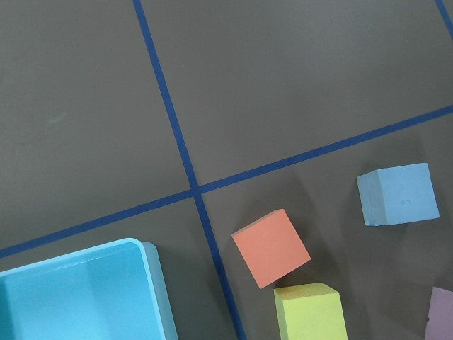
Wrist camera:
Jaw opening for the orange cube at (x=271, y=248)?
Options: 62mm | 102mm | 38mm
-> 62mm
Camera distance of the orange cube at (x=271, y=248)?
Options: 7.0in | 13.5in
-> 13.5in
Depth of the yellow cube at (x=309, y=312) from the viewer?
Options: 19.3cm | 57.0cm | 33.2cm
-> 33.2cm
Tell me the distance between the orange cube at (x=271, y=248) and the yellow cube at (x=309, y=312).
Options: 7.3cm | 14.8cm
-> 7.3cm
